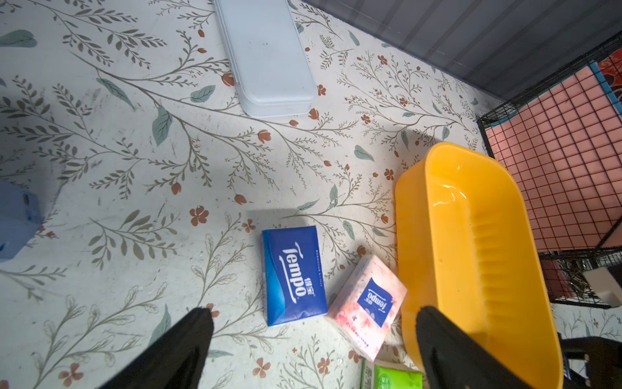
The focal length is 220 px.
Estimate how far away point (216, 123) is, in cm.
23.1
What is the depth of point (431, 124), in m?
0.36
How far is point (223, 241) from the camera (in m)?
0.20
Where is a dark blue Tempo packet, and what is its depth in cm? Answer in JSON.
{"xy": [294, 278], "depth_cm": 18.8}
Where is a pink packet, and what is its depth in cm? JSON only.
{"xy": [363, 310], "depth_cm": 20.2}
